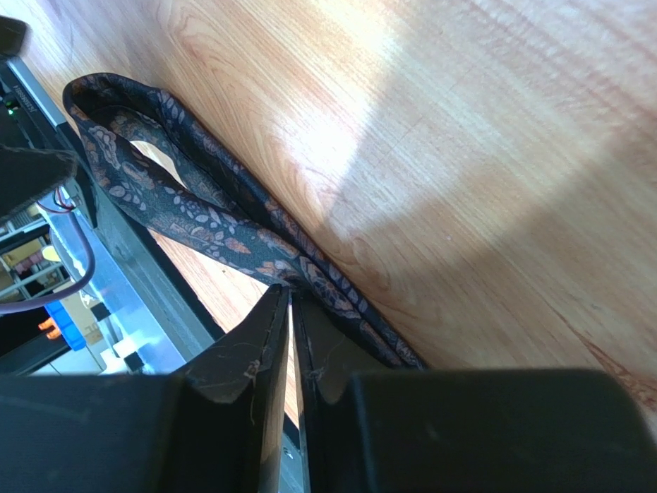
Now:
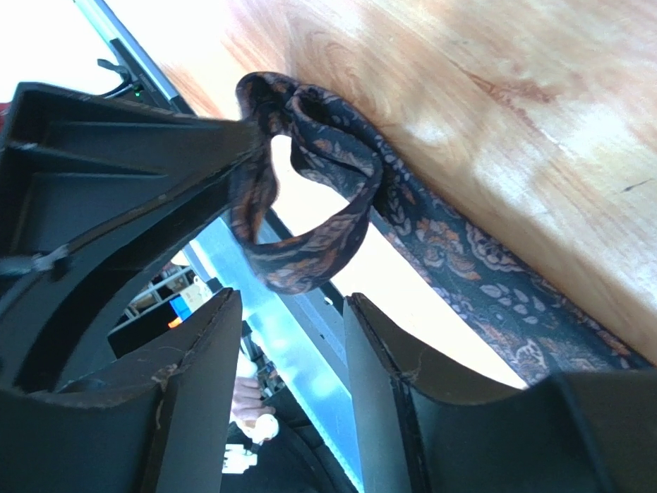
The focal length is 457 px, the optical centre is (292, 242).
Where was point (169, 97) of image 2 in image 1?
[55, 122]
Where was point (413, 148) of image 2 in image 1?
[441, 354]
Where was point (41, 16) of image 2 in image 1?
out of view
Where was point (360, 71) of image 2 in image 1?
[376, 242]
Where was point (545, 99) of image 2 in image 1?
out of view
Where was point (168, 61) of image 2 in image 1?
[58, 88]
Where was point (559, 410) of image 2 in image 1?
on the gripper
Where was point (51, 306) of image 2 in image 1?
out of view
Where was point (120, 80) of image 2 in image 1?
out of view
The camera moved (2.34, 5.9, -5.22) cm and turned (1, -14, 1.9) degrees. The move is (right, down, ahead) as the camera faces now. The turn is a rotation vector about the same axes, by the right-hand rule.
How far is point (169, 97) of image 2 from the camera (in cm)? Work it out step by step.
In image 1: (55, 122)
Lens distortion: small
Without the rotation = (55, 122) rotated by (-1, 14, -1.9) degrees = (180, 146)
Disparity in y = 146 − 97 = 49 px
Pixels from centre = 146 − 242 = -96 px
Depth = (focal length × move down − pixels from centre × move ahead) / disparity = (457 × 5.9 − (-96) × (-5.22)) / 49 = (2696.3 − 501.12) / 49 = 2195.18 / 49 = 44.8 cm
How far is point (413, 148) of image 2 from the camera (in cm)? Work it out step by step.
In image 1: (441, 354)
Lens distortion: small
Without the rotation = (441, 354) rotated by (-1, 14, -1.9) degrees = (584, 369)
Disparity in y = 369 − 148 = 221 px
Pixels from centre = 369 − 242 = 127 px
Depth = (focal length × move down − pixels from centre × move ahead) / disparity = (457 × 5.9 − 127 × (-5.22)) / 221 = (2696.3 − (-662.94)) / 221 = 3359.24 / 221 = 15.2 cm
